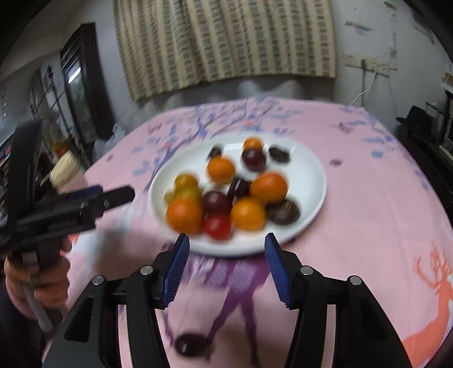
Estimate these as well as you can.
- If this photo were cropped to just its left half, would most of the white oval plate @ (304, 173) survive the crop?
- no
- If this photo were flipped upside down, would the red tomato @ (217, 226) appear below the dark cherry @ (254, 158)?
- no
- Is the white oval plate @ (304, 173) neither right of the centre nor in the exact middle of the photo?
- no
